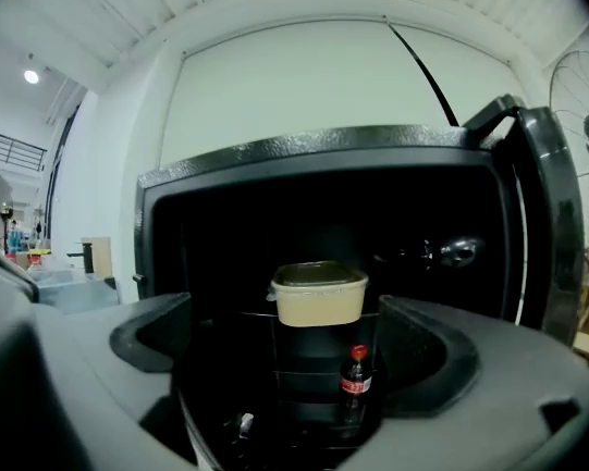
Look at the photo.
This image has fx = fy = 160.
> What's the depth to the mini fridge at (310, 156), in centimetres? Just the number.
10.3
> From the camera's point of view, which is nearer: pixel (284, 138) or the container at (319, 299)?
pixel (284, 138)
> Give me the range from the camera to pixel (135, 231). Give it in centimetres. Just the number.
12.8
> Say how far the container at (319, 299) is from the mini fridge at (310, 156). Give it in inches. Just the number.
5.4
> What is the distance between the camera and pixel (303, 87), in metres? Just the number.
0.669
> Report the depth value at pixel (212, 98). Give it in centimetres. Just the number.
73.5
